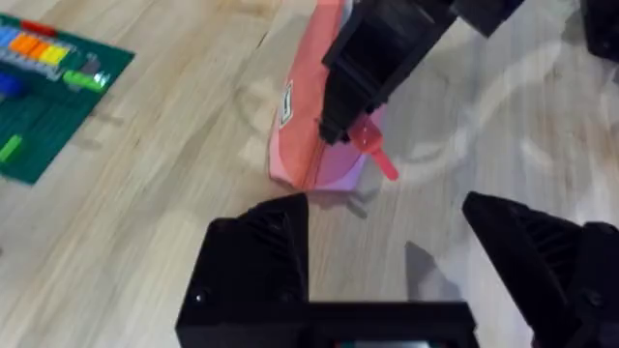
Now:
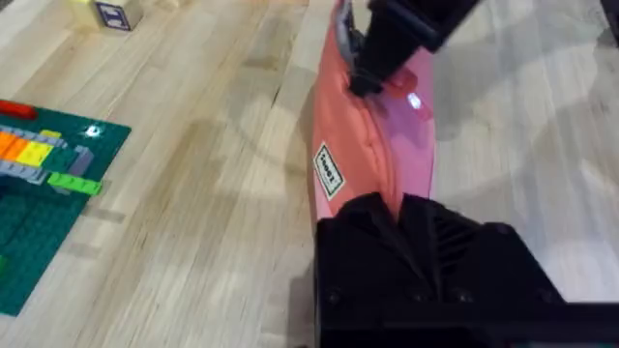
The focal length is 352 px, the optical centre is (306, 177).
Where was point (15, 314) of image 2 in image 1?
[32, 183]
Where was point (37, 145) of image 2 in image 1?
[56, 48]
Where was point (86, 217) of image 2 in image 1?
[92, 119]
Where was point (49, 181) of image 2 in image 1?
[65, 76]
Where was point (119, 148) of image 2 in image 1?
[124, 68]
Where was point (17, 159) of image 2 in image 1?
[40, 56]
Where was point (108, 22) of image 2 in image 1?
out of view
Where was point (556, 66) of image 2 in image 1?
[522, 36]
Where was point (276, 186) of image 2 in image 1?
[252, 111]
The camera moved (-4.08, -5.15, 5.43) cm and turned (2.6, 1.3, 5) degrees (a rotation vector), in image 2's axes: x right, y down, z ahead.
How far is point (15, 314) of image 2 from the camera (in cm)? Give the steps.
Same point in image 1: (32, 183)
Lens distortion: small
Corrected for the turn = (32, 183) rotated by (-2.6, -1.3, -5) degrees = (20, 224)
Disparity in y = 224 − 314 = -90 px
Pixels from centre = 224 − 177 = 47 px
Depth = (focal length × move down − pixels from centre × move ahead) / disparity = (352 × (-5.15) − 47 × 5.43) / (-90) = (-1812.8 − 255.21) / (-90) = -2068.01 / (-90) = 23.0 cm
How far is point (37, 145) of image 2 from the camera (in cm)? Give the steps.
Same point in image 1: (56, 48)
Lens distortion: small
Corrected for the turn = (56, 48) rotated by (-2.6, -1.3, -5) degrees = (38, 86)
Disparity in y = 86 − 145 = -59 px
Pixels from centre = 86 − 177 = -91 px
Depth = (focal length × move down − pixels from centre × move ahead) / disparity = (352 × (-5.15) − (-91) × 5.43) / (-59) = (-1812.8 − (-494.13)) / (-59) = -1318.67 / (-59) = 22.4 cm
